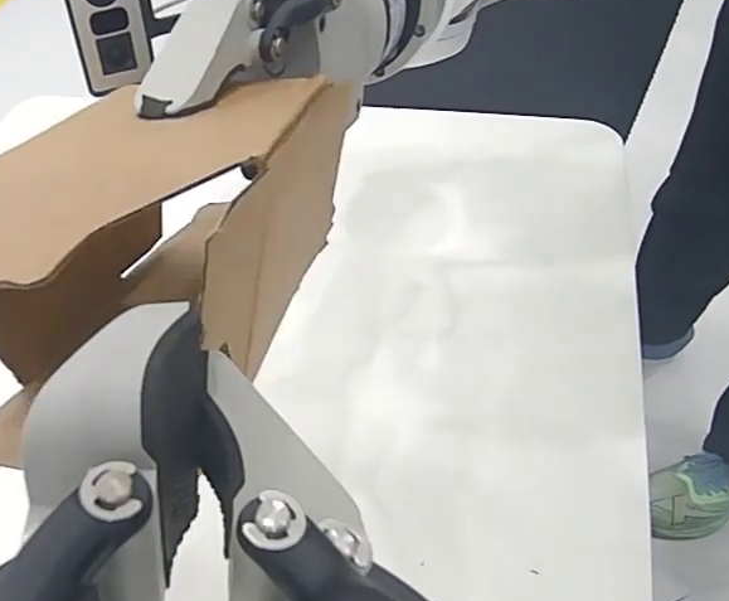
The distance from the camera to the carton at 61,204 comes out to 0.13m.
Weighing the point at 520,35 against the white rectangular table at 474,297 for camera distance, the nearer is the white rectangular table at 474,297.
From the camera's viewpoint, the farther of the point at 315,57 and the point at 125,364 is the point at 315,57.
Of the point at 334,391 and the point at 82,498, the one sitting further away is the point at 334,391.
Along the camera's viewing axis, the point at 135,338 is 0.10m out.
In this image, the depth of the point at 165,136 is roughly 0.16m.
